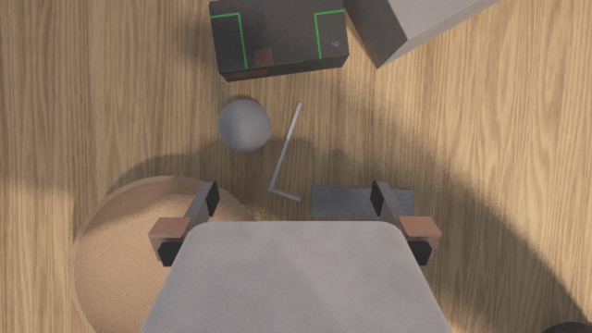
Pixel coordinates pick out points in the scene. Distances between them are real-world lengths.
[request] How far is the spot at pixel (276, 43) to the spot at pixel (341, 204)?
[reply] roughly 14.3cm
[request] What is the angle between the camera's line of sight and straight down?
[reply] roughly 3°
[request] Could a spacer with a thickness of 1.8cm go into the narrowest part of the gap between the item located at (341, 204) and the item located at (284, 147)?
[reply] nope
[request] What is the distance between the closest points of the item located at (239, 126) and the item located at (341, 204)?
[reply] roughly 5.5cm
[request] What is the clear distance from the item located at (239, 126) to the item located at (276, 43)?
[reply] roughly 2.2cm
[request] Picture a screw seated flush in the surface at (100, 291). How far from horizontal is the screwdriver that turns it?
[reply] roughly 29°
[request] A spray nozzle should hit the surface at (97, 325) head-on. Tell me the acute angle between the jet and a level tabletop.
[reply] roughly 11°
